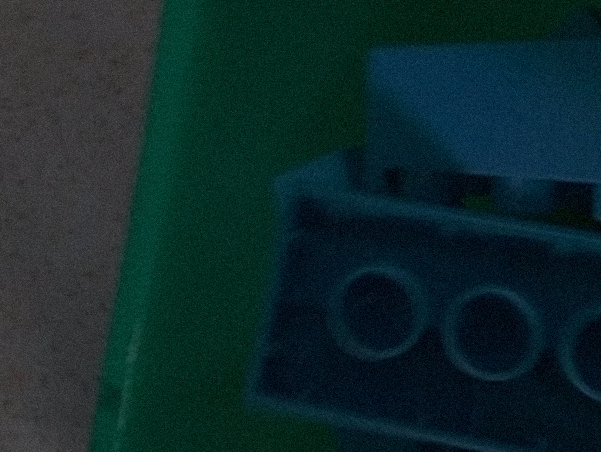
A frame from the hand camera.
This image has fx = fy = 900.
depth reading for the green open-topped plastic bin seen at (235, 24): 0.15 m
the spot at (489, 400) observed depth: 0.12 m
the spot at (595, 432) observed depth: 0.12 m
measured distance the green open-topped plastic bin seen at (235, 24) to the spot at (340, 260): 0.05 m
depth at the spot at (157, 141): 0.16 m
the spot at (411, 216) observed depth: 0.13 m
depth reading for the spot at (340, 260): 0.13 m
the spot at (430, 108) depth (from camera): 0.13 m
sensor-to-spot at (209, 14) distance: 0.15 m
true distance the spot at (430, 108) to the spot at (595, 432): 0.05 m
